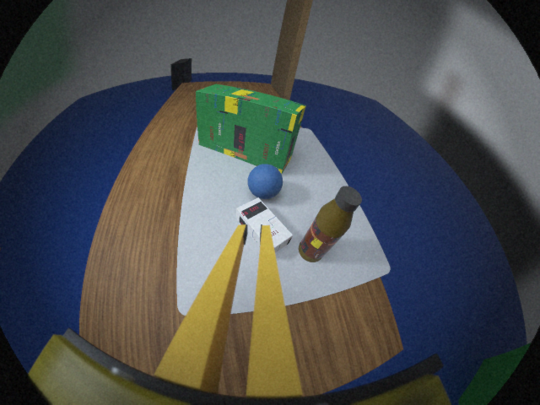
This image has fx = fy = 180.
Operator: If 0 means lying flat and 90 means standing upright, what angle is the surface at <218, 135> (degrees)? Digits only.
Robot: 90
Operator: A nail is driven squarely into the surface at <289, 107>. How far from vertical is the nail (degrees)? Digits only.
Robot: 1
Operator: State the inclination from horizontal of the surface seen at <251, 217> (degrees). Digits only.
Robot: 1
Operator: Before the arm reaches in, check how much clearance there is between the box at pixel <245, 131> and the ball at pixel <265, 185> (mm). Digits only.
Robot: 38
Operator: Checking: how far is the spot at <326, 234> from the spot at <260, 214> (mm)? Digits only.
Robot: 118
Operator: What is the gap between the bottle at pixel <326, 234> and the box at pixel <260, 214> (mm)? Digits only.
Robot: 18
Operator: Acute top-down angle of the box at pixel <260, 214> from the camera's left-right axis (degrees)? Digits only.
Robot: 51
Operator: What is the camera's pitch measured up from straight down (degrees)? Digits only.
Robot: 41
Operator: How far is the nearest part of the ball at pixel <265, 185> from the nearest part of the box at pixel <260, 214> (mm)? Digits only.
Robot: 6
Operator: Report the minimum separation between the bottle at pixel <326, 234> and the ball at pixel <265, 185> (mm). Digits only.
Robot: 91
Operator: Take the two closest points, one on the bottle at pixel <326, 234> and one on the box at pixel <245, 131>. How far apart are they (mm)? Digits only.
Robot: 163
